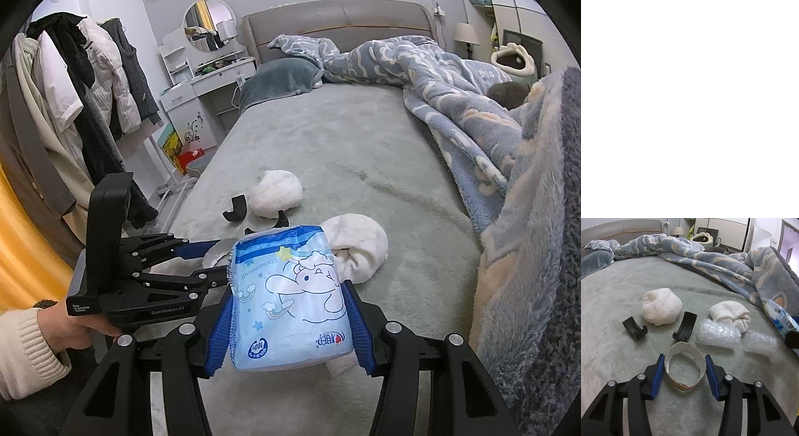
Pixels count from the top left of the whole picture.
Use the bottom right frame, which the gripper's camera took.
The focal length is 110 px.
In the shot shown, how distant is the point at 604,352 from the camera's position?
118mm

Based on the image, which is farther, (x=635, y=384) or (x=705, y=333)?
(x=705, y=333)

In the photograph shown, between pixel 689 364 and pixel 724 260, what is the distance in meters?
0.388

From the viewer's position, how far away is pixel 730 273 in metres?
0.305

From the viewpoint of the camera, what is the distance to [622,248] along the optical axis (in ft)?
1.822

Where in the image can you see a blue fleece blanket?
[771,273]

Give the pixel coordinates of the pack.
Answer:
(783, 321)

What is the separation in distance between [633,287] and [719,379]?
11.91 inches

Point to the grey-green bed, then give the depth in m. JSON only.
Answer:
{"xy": [608, 302], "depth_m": 0.201}

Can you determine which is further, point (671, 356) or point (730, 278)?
point (730, 278)

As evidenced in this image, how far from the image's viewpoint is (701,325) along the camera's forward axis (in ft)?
0.487

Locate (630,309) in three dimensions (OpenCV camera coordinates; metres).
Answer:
(-0.120, -0.037, 0.190)

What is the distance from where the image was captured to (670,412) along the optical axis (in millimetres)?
84

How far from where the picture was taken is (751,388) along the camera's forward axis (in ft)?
0.215

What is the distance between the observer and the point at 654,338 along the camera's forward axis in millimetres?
150

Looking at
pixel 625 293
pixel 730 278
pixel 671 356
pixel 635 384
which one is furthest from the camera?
pixel 730 278

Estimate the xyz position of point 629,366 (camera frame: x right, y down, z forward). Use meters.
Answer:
(-0.077, 0.051, 0.113)

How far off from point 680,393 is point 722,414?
0.186 ft

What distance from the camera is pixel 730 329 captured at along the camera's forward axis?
0.147m

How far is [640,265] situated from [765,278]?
0.558m

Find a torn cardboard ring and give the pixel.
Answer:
(685, 347)
